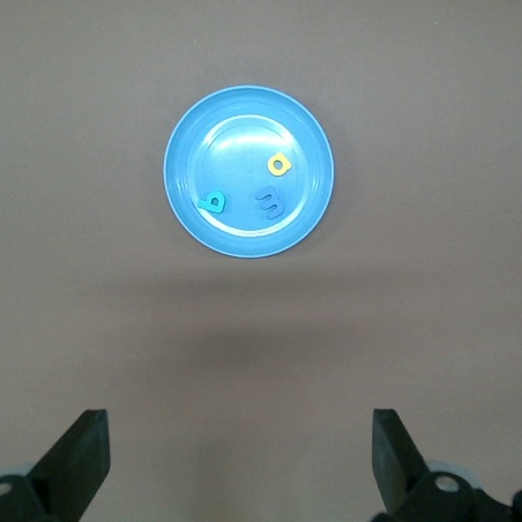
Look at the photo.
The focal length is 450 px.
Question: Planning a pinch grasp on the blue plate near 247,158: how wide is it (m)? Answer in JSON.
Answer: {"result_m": 0.197}

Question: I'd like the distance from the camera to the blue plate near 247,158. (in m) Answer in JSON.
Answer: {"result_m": 0.537}

